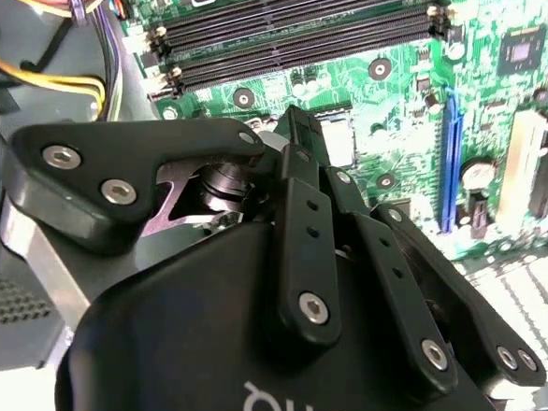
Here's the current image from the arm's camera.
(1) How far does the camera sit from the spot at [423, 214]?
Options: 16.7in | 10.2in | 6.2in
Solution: 10.2in
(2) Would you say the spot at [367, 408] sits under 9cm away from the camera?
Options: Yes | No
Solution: Yes
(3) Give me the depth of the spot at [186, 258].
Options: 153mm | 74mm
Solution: 74mm
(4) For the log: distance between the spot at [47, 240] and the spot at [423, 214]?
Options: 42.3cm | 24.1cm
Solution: 24.1cm
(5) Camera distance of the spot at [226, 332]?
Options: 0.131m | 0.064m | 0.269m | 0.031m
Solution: 0.064m
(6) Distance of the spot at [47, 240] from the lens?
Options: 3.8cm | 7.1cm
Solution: 7.1cm
